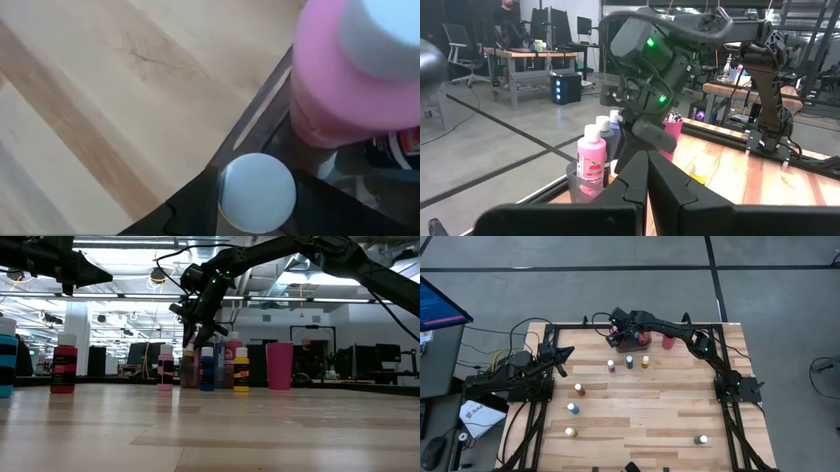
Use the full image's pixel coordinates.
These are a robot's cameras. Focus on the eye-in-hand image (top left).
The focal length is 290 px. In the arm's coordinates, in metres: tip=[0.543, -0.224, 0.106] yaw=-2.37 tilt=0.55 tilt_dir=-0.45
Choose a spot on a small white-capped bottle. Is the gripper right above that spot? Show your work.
Small white-capped bottle: at (256, 192)
Spot straight below the gripper: (257, 179)
Gap right in the image ~ 0.001 m
Gap up in the image ~ -0.005 m
Image right, in the arm's axes = (cos(yaw), sin(yaw)) = (cos(-2.37), sin(-2.37)) = (-0.717, -0.697)
Image up, in the arm's axes = (-sin(yaw), cos(yaw)) = (0.697, -0.717)
Move = gap right * image right + gap up * image up = 0.001 * (-0.717, -0.697) + (-0.005) * (0.697, -0.717) = (-0.004, 0.003) m
Goal = tip + move = (0.543, -0.224) + (-0.004, 0.003) = (0.539, -0.221) m
Length of the move = sqrt((-0.004)**2 + 0.003**2) = 0.005 m
Lined up (within 0.02 m)? 0.005 < 0.02, so yes
